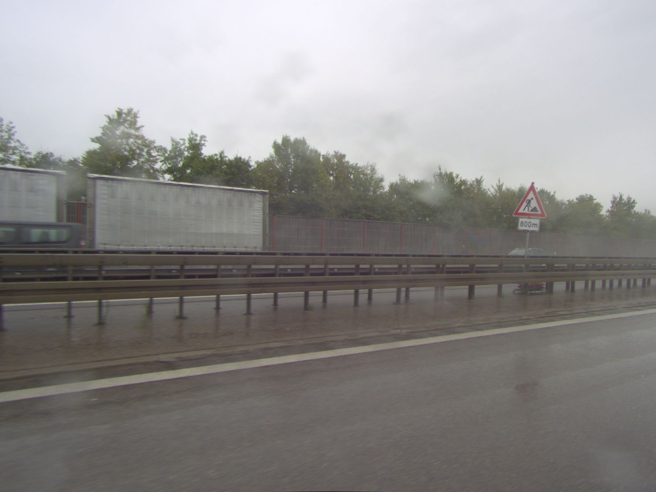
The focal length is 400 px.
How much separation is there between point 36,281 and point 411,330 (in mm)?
6163

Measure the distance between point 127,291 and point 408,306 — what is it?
19.9 ft

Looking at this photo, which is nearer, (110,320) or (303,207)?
(110,320)

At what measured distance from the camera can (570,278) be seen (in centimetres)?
1239

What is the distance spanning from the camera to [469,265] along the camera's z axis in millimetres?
13691

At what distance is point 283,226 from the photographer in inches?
820

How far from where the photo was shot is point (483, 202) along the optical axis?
13.7 m

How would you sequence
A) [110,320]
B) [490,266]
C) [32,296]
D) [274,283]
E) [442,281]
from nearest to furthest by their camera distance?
[32,296], [110,320], [274,283], [442,281], [490,266]

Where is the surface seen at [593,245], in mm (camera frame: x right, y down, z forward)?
(8098, -8, 12171)

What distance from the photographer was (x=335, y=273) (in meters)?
10.4

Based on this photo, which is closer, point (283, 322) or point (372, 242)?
point (283, 322)

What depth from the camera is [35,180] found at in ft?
51.1

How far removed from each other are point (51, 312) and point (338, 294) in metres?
6.26

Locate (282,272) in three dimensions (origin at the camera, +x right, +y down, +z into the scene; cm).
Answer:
(-108, 60, 966)

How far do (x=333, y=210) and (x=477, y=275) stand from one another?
22335 millimetres

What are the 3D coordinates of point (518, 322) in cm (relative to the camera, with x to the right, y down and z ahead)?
(385, 149, 809)

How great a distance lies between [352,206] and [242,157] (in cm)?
1068

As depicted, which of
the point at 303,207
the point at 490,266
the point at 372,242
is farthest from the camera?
the point at 372,242

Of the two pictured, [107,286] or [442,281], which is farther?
[442,281]

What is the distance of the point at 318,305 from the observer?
9259 millimetres

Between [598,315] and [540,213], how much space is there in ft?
13.9

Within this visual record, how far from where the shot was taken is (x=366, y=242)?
110 ft

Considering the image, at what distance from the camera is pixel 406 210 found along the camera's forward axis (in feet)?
130
